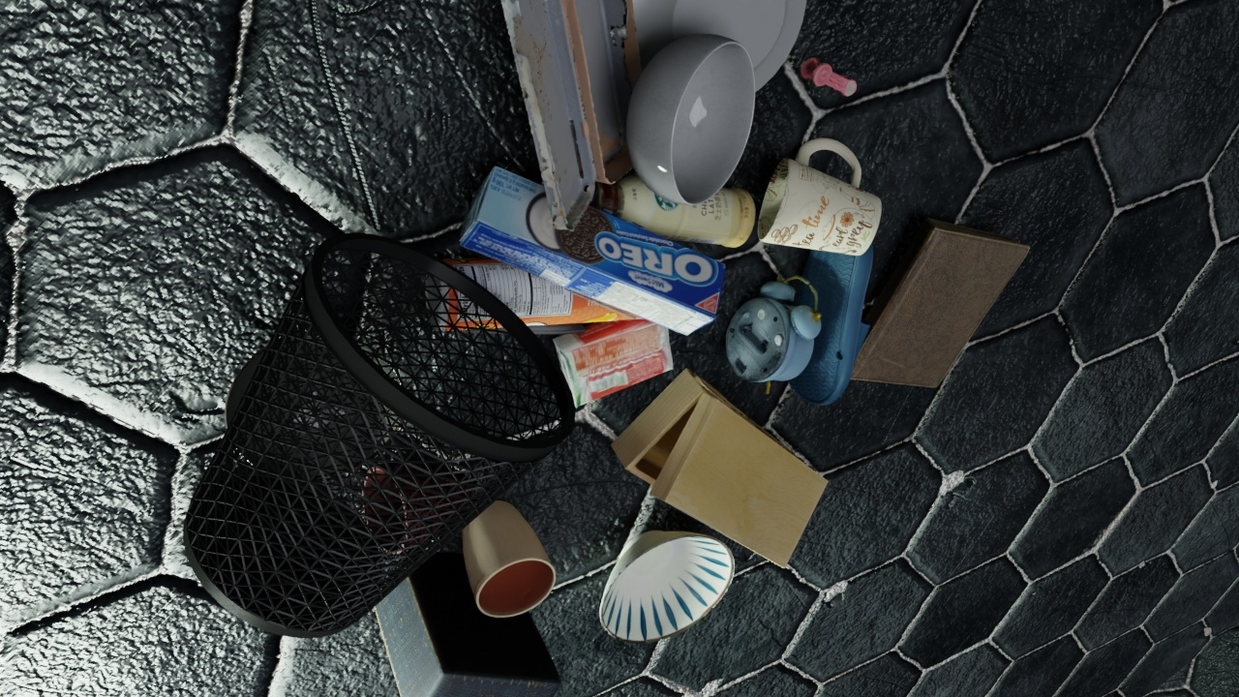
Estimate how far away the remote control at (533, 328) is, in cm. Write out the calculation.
Opposite edges: (484, 328), (585, 328)
Real size across the line of sight ≈ 9.4 cm
Apparent size = 585 - 484 = 101 px
Focal length ≈ 890 px
Distance from the camera = focal length · real size / apparent size = 890 · 9.4 / 101 = 82.8 cm
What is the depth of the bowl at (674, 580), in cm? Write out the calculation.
Opposite edges: (605, 585), (730, 584)
Real size across the line of sight ≈ 15.2 cm
Apparent size = √((730 - 605)² + (585 - 584)²) = 125 px
Distance from the camera = focal length · real size / apparent size = 890 · 15.2 / 125 = 108.2 cm
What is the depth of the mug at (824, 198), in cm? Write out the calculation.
Opposite edges: (760, 207), (882, 207)
Real size across the line of sight ≈ 11.7 cm
Apparent size = 882 - 760 = 122 px
Distance from the camera = focal length · real size / apparent size = 890 · 11.7 / 122 = 85.4 cm
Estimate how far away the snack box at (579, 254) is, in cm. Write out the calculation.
Opposite edges: (471, 203), (717, 304)
Real size across the line of sight ≈ 22.9 cm
Apparent size = √((717 - 471)² + (304 - 203)²) = 266 px
Distance from the camera = focal length · real size / apparent size = 890 · 22.9 / 266 = 76.6 cm
